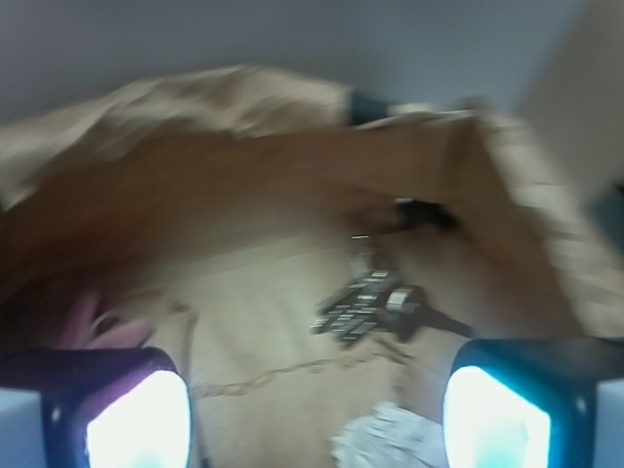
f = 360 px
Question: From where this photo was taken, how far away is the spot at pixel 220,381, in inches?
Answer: 6.6 in

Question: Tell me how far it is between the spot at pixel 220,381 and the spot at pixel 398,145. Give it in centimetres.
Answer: 13.5 cm

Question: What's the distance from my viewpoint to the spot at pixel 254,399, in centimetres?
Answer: 16.7 cm

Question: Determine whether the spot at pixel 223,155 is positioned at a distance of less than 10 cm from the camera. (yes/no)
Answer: No

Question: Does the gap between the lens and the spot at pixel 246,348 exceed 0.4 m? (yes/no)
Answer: No

